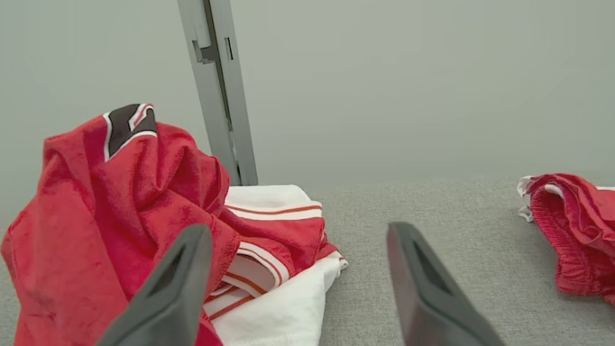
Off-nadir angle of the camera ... 65 degrees
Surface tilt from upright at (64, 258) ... 35 degrees
